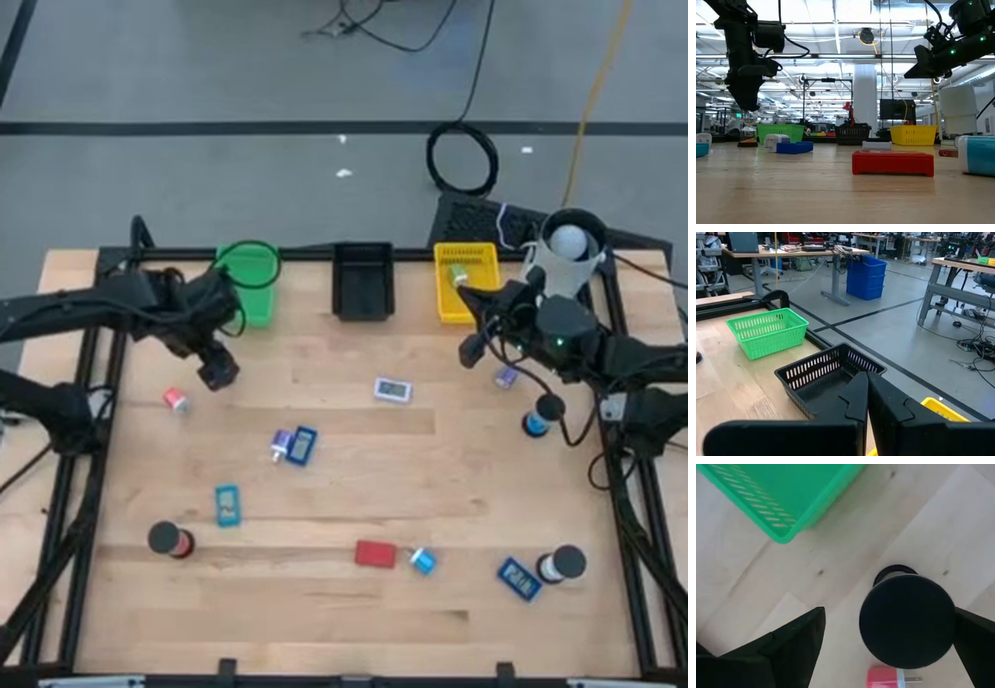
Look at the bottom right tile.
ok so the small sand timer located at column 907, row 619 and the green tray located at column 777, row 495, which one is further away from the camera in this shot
green tray

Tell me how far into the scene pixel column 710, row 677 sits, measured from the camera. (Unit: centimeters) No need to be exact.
4

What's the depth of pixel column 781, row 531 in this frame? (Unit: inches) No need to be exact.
6

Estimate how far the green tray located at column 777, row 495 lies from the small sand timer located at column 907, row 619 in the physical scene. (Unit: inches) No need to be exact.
7

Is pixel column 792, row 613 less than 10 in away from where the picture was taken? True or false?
true

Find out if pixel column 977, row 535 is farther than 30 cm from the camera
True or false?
false

